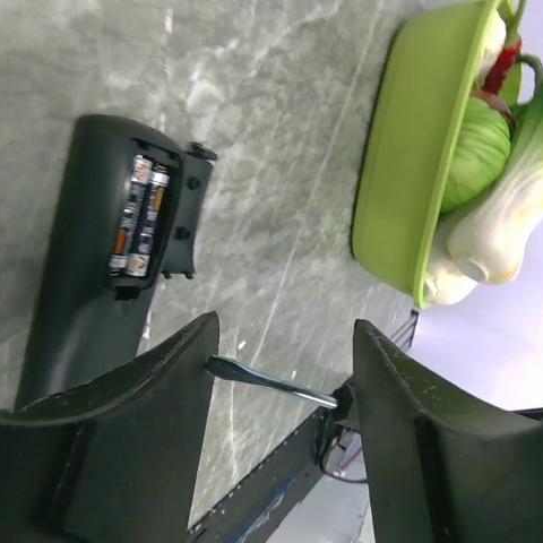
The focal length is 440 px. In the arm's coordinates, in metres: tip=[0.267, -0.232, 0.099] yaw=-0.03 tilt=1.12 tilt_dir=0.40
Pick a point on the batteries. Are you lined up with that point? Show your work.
Batteries: at (134, 214)
Where the gripper would land if it went straight down: (139, 277)
Gap right in the picture ≈ 0.003 m
Gap up in the picture ≈ 0.026 m
Picture right, in the arm's axes = (cos(yaw), sin(yaw)) = (cos(-0.03), sin(-0.03)) = (1.000, -0.030)
Picture up, in the arm's axes = (-sin(yaw), cos(yaw)) = (0.030, 1.000)
Move = gap right × picture right + gap up × picture up = 0.003 × (1.000, -0.030) + 0.026 × (0.030, 1.000) = (0.004, 0.026) m
New position = tip + move = (0.267, -0.232) + (0.004, 0.026) = (0.271, -0.206) m
Length of the move = √(0.004² + 0.026²) = 0.026 m
Lined up (within 0.02 m)? 0.026 ≥ 0.02, so no
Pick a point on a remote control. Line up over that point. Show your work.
Remote control: at (85, 304)
Where the gripper would land if it went straight down: (139, 277)
Gap right in the picture ≈ -0.023 m
Gap up in the picture ≈ -0.002 m
Picture right, in the arm's axes = (cos(yaw), sin(yaw)) = (cos(-0.03), sin(-0.03)) = (1.000, -0.030)
Picture up, in the arm's axes = (-sin(yaw), cos(yaw)) = (0.030, 1.000)
Move = gap right × picture right + gap up × picture up = -0.023 × (1.000, -0.030) + (-0.002) × (0.030, 1.000) = (-0.023, -0.001) m
New position = tip + move = (0.267, -0.232) + (-0.023, -0.001) = (0.244, -0.233) m
Length of the move = √((-0.023)² + (-0.001)²) = 0.023 m
Already lined up (within 0.02 m)? 0.023 ≥ 0.02, so no
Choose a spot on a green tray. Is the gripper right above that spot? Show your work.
Green tray: at (390, 170)
Where the gripper would land if it went straight down: (139, 277)
Gap right in the picture ≈ 0.249 m
Gap up in the picture ≈ -0.013 m (measured in the arm's xy plane; from this camera angle, the point appears above the landing spot)
Picture right, in the arm's axes = (cos(yaw), sin(yaw)) = (cos(-0.03), sin(-0.03)) = (1.000, -0.030)
Picture up, in the arm's axes = (-sin(yaw), cos(yaw)) = (0.030, 1.000)
Move = gap right × picture right + gap up × picture up = 0.249 × (1.000, -0.030) + (-0.013) × (0.030, 1.000) = (0.249, -0.020) m
New position = tip + move = (0.267, -0.232) + (0.249, -0.020) = (0.516, -0.252) m
Length of the move = √(0.249² + (-0.020)²) = 0.250 m
Lined up (within 0.02 m)? 0.250 ≥ 0.02, so no
